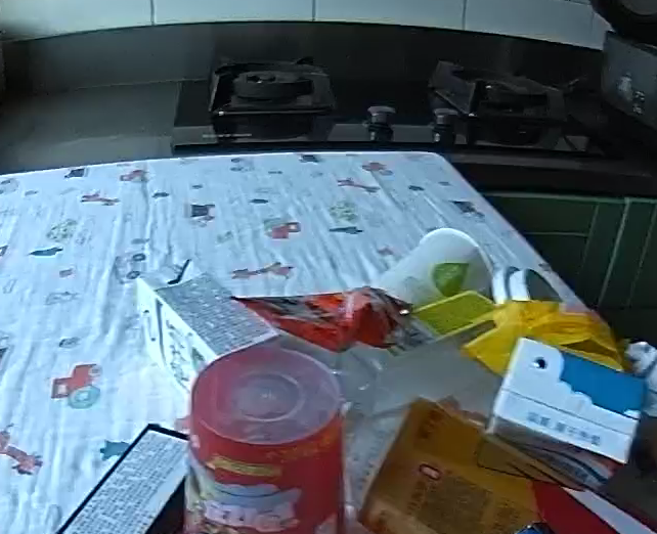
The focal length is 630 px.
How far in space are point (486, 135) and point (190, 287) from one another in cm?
73.2

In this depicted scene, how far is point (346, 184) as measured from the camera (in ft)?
2.338

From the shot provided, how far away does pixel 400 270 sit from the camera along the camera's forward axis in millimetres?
433

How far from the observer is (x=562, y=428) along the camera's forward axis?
250 mm

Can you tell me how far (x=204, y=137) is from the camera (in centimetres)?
87.9

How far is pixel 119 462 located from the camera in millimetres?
308

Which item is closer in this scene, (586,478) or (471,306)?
(586,478)

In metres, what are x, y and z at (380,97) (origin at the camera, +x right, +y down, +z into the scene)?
(0.100, -0.316, 1.149)

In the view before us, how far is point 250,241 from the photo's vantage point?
22.64 inches

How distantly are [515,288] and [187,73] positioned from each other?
1005 millimetres

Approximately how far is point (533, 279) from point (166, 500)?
0.280 metres

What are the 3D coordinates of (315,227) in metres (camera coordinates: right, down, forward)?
(-0.012, -0.038, 0.610)

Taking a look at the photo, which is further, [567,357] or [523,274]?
[523,274]

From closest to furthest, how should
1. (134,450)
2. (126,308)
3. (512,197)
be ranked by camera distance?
(134,450), (126,308), (512,197)

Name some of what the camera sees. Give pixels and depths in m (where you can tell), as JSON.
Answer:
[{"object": "black box", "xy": [111, 525], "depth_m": 0.272}, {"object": "blue-white milk carton", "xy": [571, 402], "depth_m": 0.254}, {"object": "gas stove", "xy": [371, 100]}, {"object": "red wrapper", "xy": [331, 315], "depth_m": 0.353}, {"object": "orange carton", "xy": [443, 504], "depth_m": 0.239}, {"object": "upside-down red cup", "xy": [264, 499], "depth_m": 0.212}]

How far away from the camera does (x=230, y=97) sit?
39.34 inches

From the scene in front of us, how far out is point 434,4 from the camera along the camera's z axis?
125.6 cm

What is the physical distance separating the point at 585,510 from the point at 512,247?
1.325ft
